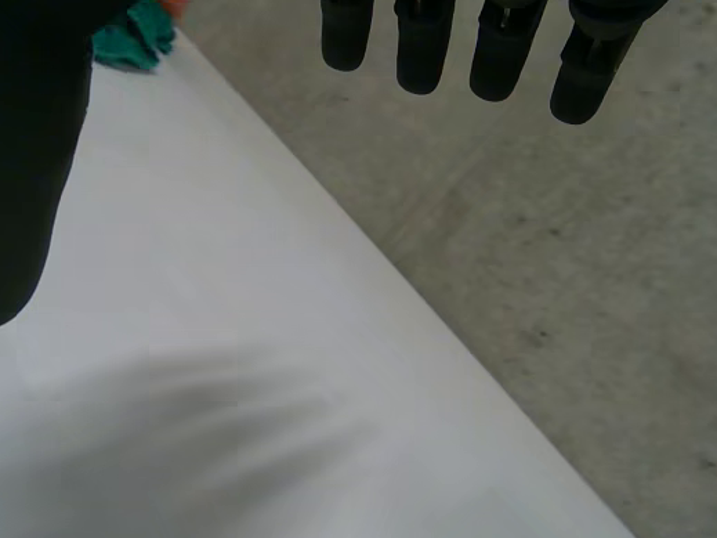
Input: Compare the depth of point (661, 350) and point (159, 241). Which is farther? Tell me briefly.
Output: That would be point (661, 350).
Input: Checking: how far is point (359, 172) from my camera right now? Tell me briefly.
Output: 75.6 cm or so.
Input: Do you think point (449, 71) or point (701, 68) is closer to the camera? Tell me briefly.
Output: Point (701, 68) is nearer the lens.
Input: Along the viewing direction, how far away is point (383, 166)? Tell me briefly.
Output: 74.0 cm.
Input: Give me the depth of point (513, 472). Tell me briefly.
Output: Roughly 47.6 cm from the viewpoint.
